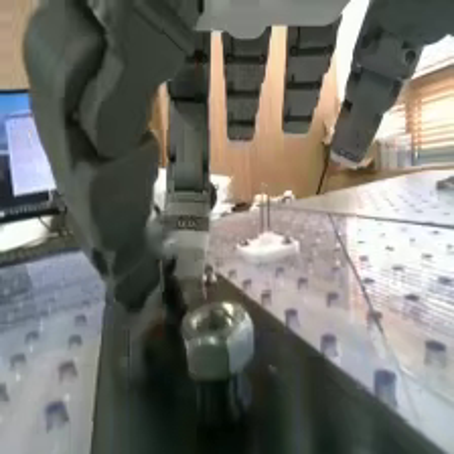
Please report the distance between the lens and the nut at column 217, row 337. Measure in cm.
Approximately 6.9 centimetres

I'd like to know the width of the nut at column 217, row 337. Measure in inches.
Approximately 0.7 inches

